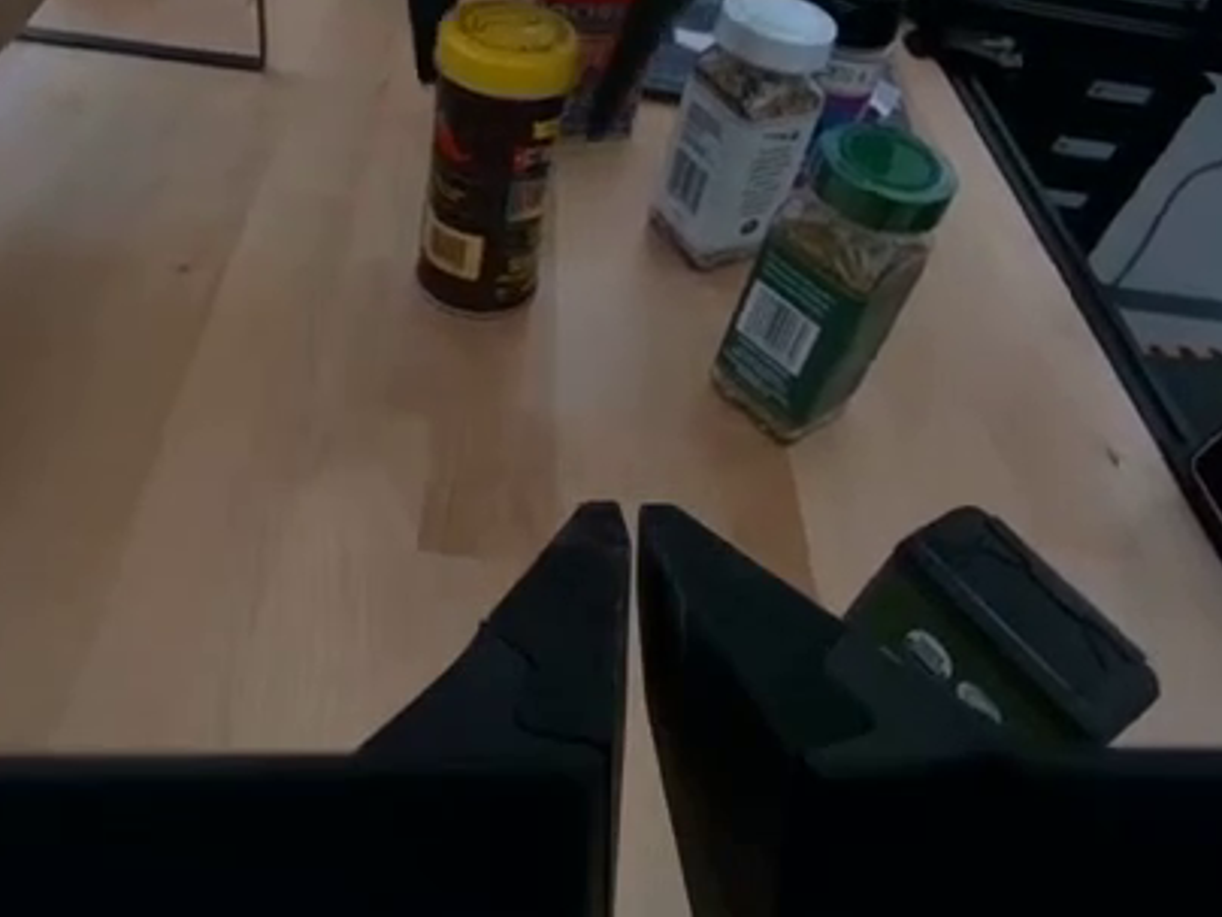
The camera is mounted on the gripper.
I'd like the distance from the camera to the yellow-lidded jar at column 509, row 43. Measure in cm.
From the lens, the yellow-lidded jar at column 509, row 43 is about 31.5 centimetres away.
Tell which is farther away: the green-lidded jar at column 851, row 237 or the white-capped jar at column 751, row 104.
Depth comparison of the green-lidded jar at column 851, row 237 and the white-capped jar at column 751, row 104: the farther is the white-capped jar.
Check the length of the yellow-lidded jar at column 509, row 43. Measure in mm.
In real life, the yellow-lidded jar at column 509, row 43 is about 114 millimetres long.
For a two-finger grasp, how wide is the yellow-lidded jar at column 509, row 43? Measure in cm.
For the yellow-lidded jar at column 509, row 43, the width is 4.1 centimetres.
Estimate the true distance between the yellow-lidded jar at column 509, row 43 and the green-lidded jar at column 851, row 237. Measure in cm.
A straight line from the yellow-lidded jar at column 509, row 43 to the green-lidded jar at column 851, row 237 would be 12.5 centimetres long.
